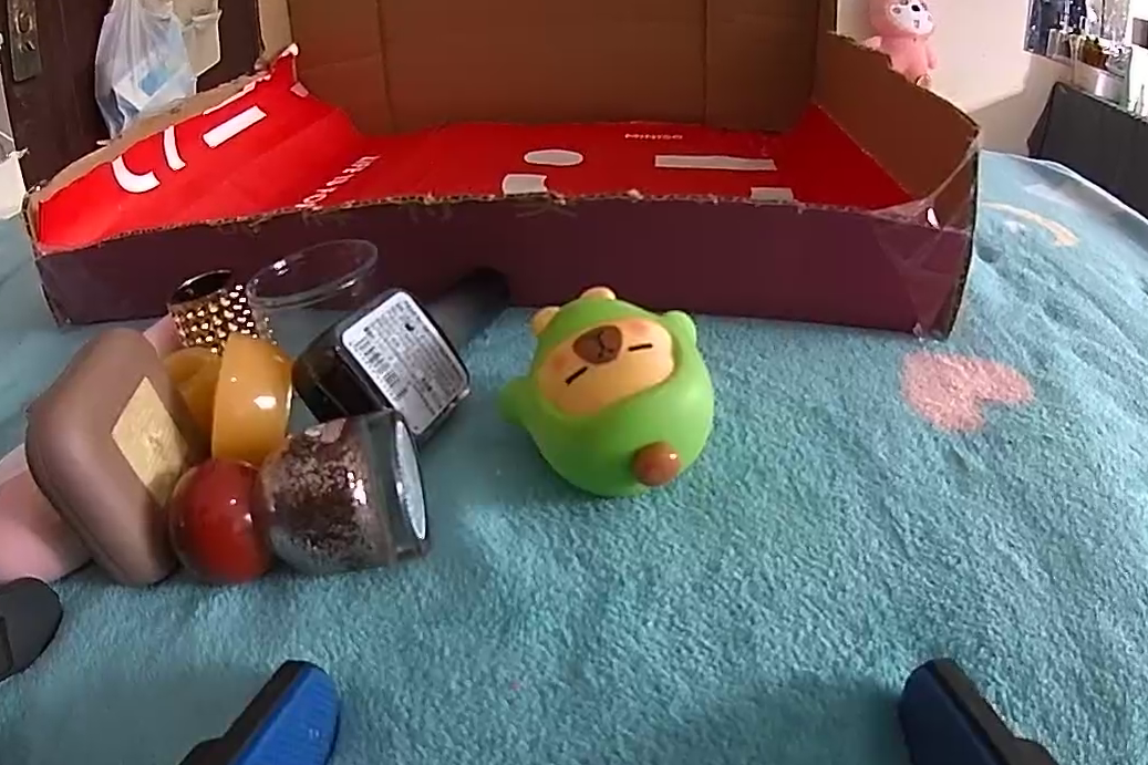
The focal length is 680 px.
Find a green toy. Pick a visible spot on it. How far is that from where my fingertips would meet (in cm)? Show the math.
Where the fingertips would meet: at (624, 663), depth ~ 12.9 cm
Green toy: at (613, 400), depth ~ 13.2 cm
Ahead = object depth - fingertip depth = 13.2 - 12.9 = 0.3 cm
Right of the fingertips ~ -0.2 cm
Down from the fingertips ~ -5.1 cm
Total distance = sqrt(ahead**2 + right**2 + down**2) = sqrt(0.3**2 + (-0.2)**2 + (-5.1)**2) = 5.1 cm
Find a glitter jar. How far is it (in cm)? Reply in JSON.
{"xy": [337, 499], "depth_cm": 11.8}
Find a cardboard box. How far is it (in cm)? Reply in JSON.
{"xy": [644, 110], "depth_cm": 39.0}
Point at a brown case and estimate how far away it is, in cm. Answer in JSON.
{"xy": [109, 434], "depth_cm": 10.8}
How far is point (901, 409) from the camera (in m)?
0.175
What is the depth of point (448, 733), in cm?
10.4
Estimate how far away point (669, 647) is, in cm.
11.8
